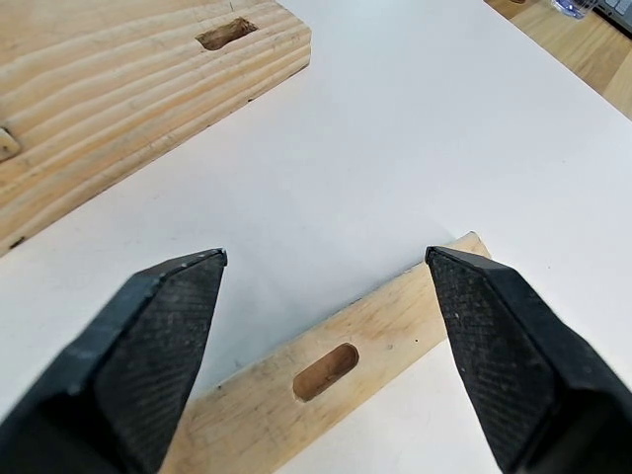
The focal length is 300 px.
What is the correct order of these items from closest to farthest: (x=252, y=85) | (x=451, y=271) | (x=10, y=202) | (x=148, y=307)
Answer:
(x=148, y=307) → (x=451, y=271) → (x=10, y=202) → (x=252, y=85)

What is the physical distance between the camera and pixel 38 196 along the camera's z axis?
12.6 cm

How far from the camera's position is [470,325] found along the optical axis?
0.241ft

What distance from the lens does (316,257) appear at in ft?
0.484

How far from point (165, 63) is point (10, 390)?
158 mm

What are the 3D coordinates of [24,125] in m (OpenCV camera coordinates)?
(-0.123, -0.051, 0.123)

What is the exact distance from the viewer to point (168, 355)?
0.067m

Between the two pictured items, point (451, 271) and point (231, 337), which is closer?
point (451, 271)

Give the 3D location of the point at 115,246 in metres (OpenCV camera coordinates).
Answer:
(-0.093, -0.001, 0.136)

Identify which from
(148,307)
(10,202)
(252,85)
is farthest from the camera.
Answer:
(252,85)

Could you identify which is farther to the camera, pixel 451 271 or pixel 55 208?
pixel 55 208

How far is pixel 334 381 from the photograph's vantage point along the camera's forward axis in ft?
0.380

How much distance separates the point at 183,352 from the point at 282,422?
2.06 inches

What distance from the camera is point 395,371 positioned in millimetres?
123

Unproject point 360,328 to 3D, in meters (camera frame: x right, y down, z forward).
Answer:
(0.017, 0.033, 0.126)

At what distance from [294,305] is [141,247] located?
0.247 ft

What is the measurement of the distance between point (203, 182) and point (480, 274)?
0.136m

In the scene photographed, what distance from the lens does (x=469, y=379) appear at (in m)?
0.075

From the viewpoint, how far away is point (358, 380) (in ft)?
0.387

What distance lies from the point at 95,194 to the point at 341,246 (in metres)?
0.122

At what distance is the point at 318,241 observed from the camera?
0.498 ft

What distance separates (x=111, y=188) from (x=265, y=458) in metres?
0.137

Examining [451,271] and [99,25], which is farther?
[99,25]
